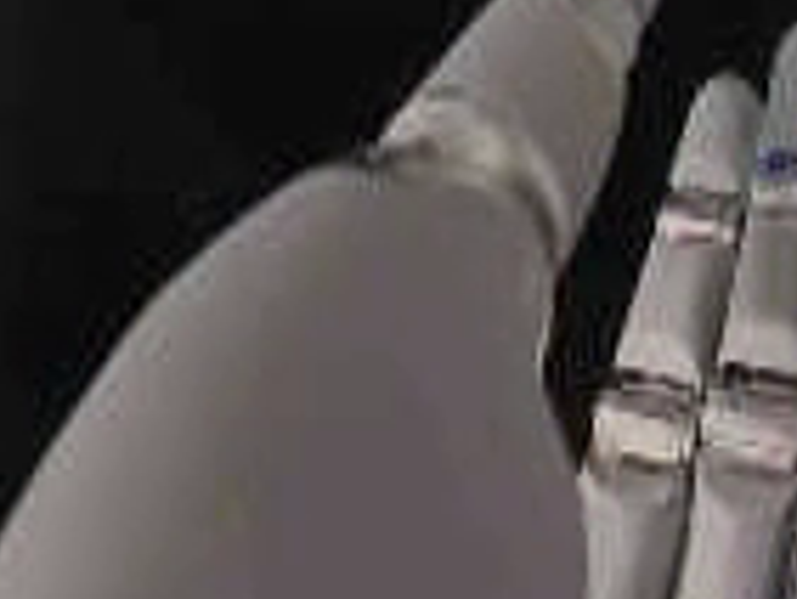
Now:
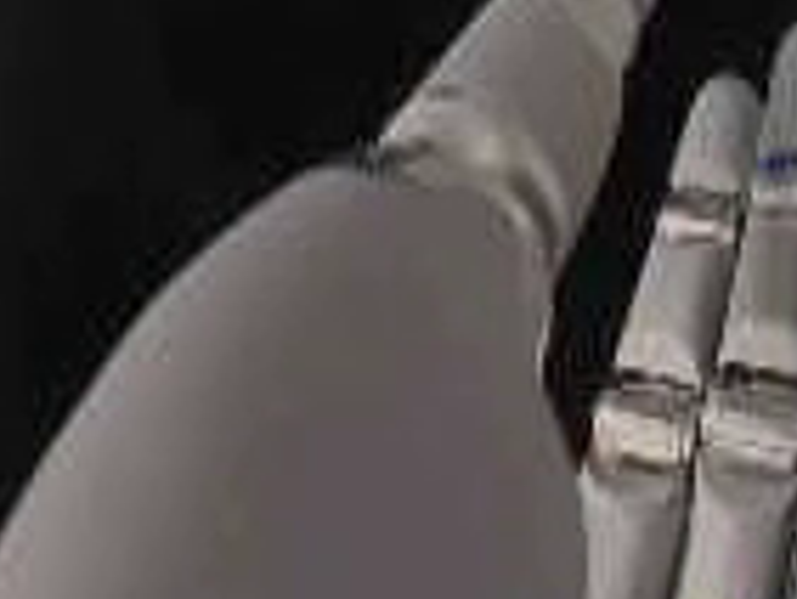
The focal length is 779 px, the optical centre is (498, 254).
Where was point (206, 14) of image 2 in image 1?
[204, 11]
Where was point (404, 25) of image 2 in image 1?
[401, 20]
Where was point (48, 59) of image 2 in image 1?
[46, 57]
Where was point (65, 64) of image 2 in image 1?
[63, 63]
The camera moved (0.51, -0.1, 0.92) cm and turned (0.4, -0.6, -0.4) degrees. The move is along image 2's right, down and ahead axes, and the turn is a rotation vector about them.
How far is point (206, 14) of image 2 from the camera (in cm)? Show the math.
Same point in image 1: (204, 11)
Lens distortion: too large to triangulate
Depth ≈ 73.6 cm
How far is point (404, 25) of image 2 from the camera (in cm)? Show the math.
Same point in image 1: (401, 20)
Lens distortion: too large to triangulate
Depth ≈ 70.2 cm
